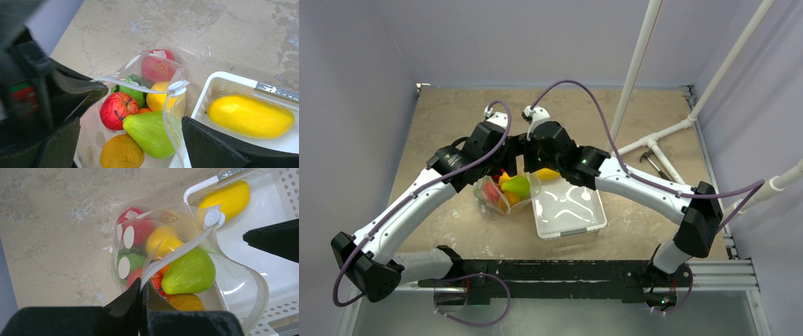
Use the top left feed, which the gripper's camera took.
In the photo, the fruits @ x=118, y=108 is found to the left of the gripper.
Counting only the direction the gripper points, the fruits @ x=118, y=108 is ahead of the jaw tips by 0.091 m.
